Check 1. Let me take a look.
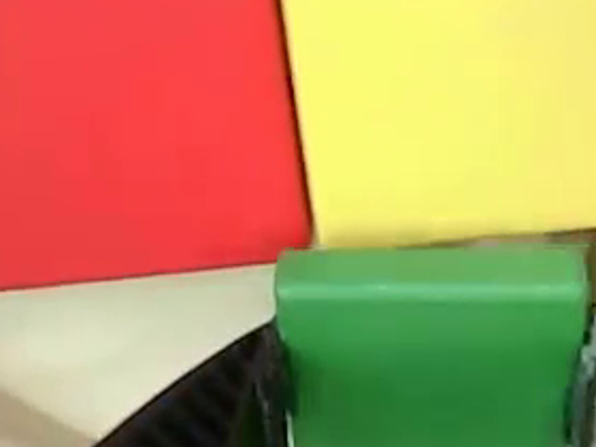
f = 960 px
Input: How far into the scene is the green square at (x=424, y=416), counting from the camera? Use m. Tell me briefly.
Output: 0.124 meters or so.
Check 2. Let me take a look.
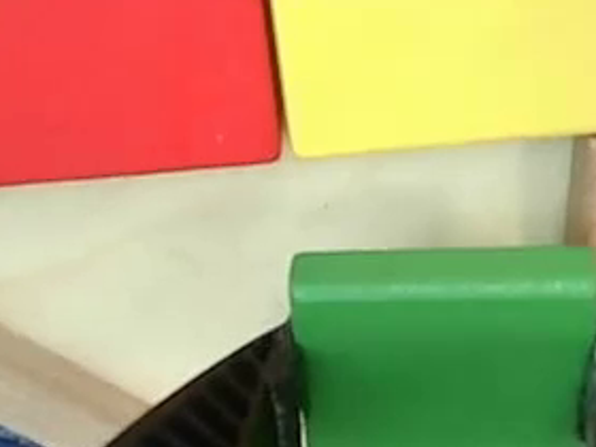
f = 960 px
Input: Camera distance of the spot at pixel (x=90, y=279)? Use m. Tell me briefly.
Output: It's about 0.137 meters away.
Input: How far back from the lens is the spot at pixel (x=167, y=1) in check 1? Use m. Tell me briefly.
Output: Maybe 0.107 meters.
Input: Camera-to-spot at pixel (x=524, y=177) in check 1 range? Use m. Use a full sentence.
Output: The camera is 0.116 meters from the spot at pixel (x=524, y=177) in check 1.
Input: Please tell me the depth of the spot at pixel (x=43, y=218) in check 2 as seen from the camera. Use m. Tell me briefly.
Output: That's 0.130 meters.
